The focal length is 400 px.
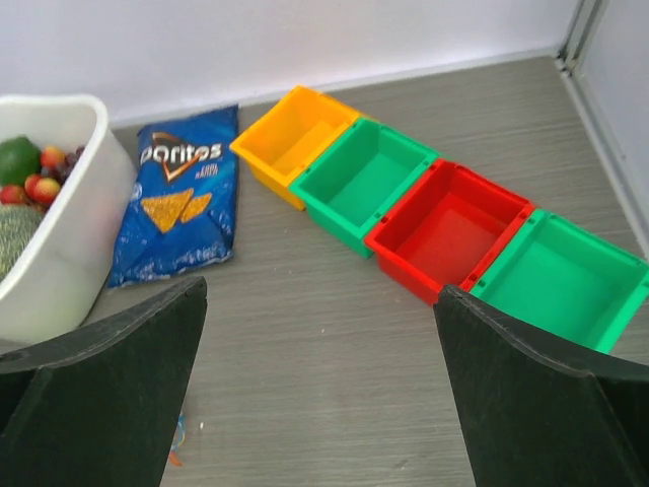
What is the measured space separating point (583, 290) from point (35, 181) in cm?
75.1

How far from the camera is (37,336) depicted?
492 mm

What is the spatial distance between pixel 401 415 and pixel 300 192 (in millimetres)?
273

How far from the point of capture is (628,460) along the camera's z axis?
60 mm

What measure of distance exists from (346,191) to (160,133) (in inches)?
12.43

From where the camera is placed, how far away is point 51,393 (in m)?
0.07

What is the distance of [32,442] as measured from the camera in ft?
0.21

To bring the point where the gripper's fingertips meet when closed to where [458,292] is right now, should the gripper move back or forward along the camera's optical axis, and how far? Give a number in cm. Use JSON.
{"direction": "back", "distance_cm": 2.0}

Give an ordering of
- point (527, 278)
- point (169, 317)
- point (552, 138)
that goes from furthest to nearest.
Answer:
point (552, 138) > point (527, 278) > point (169, 317)

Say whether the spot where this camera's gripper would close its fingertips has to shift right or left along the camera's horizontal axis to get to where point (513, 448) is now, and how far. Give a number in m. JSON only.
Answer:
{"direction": "right", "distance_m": 0.045}

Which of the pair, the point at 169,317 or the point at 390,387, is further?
the point at 390,387

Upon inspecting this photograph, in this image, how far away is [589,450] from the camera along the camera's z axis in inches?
2.59

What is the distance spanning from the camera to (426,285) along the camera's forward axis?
1.301ft

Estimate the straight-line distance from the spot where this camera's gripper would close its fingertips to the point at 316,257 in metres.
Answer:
0.37

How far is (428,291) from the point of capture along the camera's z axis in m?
0.42

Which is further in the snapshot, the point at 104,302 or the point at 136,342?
the point at 104,302

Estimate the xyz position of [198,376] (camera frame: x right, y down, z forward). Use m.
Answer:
(-0.153, 0.160, 0.473)

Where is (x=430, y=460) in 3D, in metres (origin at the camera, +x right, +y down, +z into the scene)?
(0.103, 0.215, 0.390)

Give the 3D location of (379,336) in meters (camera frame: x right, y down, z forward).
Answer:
(0.062, 0.107, 0.457)

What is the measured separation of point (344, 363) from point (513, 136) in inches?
15.40

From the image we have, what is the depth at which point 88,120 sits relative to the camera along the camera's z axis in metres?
0.56

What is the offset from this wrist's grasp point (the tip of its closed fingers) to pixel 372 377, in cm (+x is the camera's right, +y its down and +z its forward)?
(5.4, 13.1, 28.8)

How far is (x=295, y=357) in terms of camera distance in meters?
0.46

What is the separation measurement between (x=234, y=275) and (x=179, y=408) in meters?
0.41

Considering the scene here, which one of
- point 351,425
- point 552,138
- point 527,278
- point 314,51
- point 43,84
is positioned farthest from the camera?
point 43,84

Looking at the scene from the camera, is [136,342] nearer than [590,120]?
Yes

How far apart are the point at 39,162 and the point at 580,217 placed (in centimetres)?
77.8
